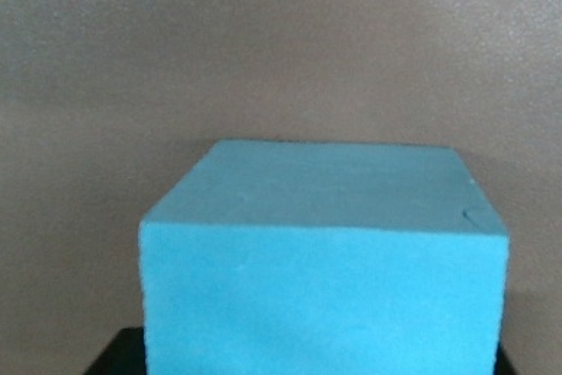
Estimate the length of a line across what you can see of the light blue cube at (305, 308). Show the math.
Physical size: about 6.0 cm
Endpoints: (144, 308), (503, 308)
Size in pixels = 503 - 144 = 359 px
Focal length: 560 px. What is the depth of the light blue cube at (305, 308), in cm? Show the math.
Distance = focal length * physical size / size in pixels = 560 * 6.0 / 359 = 9.4 cm
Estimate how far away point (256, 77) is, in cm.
14.4
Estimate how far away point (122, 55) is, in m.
0.144
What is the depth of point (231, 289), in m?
0.094
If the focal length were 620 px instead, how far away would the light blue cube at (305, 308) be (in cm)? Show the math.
Distance = focal length * physical size / size in pixels = 620 * 6.0 / 359 = 10.4 cm
